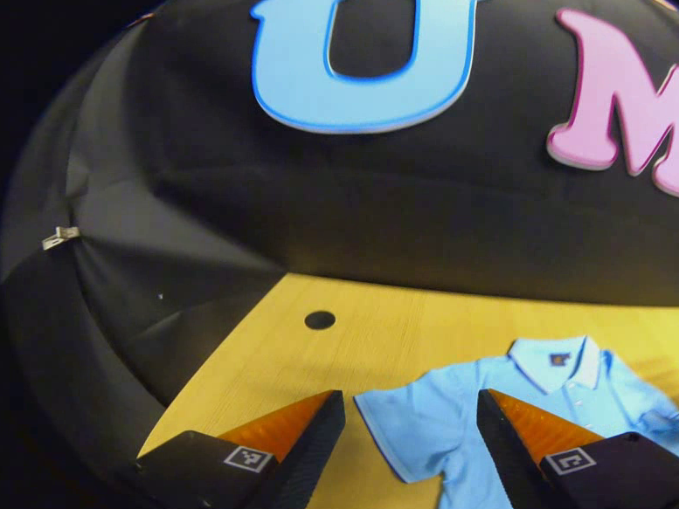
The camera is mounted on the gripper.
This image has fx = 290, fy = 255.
what depth is the light blue polo shirt at (467, 473) at
Measure in inches. I'd estimate 7.1 inches.
How far from the light blue polo shirt at (467, 473) is the wooden table at (398, 316), in inches? I'd say 12.4 inches.
What depth does the camera see the point at (433, 363) at, in inches? Roughly 14.1 inches.
Determine the distance from the point at (402, 372) to the point at (224, 114). Measure in inches. About 19.4 inches apart.
Does the wooden table at (398, 316) or the point at (224, 114) sit farther from the camera? The wooden table at (398, 316) is farther.
Could you check if the point at (466, 264) is closer to the camera than 40 inches? Yes.
